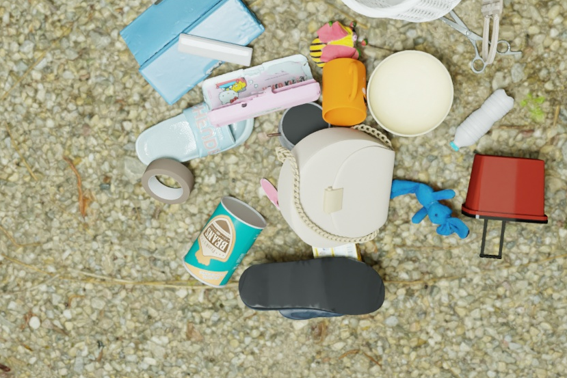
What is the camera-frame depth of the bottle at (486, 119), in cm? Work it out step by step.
Edge pixels: (452, 148), (508, 95)
Actual size across the line of sight ≈ 14.1 cm
Apparent size = √((508 − 452)² + (148 − 95)²) = 77 px
Focal length ≈ 630 px
Distance from the camera = focal length × actual size ÷ apparent size = 630 × 14.1 ÷ 77 = 115.4 cm
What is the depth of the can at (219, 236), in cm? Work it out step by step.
Edge pixels: (248, 205), (199, 281)
Actual size across the line of sight ≈ 17.3 cm
Apparent size = √((248 − 199)² + (281 − 205)²) = 90 px
Distance from the camera = focal length × actual size ÷ apparent size = 630 × 17.3 ÷ 90 = 121.1 cm
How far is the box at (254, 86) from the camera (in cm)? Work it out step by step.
Edge pixels: (206, 104), (312, 75)
Actual size across the line of sight ≈ 19.5 cm
Apparent size = √((312 − 206)² + (104 − 75)²) = 110 px
Distance from the camera = focal length × actual size ÷ apparent size = 630 × 19.5 ÷ 110 = 111.7 cm
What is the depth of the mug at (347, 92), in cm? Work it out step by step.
Edge pixels: (344, 58), (344, 126)
Actual size across the line of sight ≈ 12.0 cm
Apparent size = 126 − 58 = 68 px
Distance from the camera = focal length × actual size ÷ apparent size = 630 × 12.0 ÷ 68 = 111.2 cm
